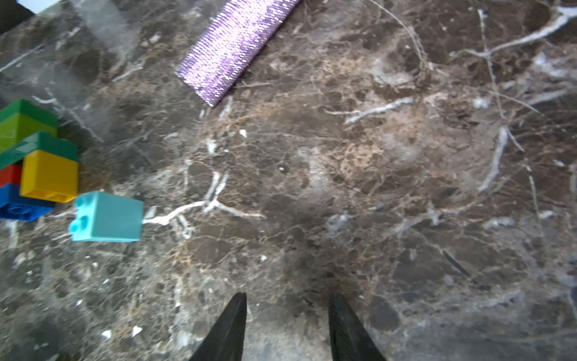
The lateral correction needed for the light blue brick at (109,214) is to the left.
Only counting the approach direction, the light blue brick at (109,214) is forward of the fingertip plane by 6.2cm.
